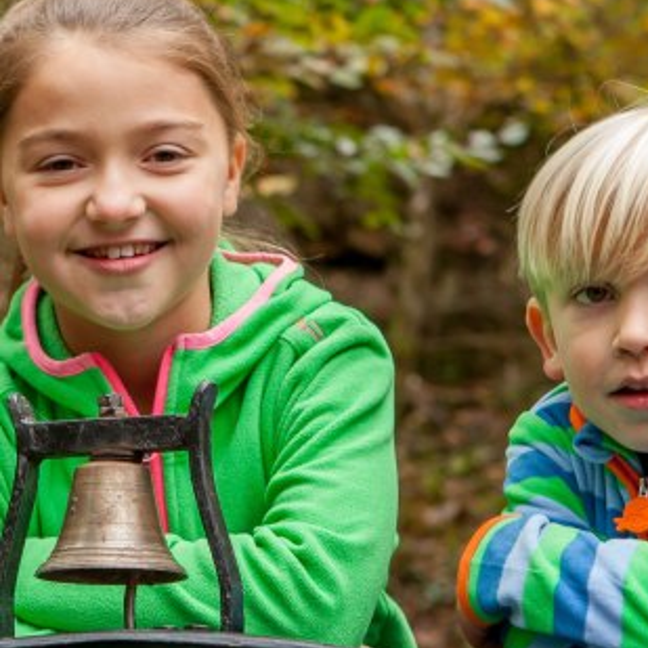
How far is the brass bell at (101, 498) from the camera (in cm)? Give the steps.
Edge pixels: (151, 418), (126, 629)
True span ≈ 24.2 cm
Span in the image = sqrt((151 - 126)^2 + (629 - 418)^2) = 212 px
Focal length ≈ 1840 px
Depth = focal length * true span / span in the image = 1840 * 24.2 / 212 = 210.0 cm
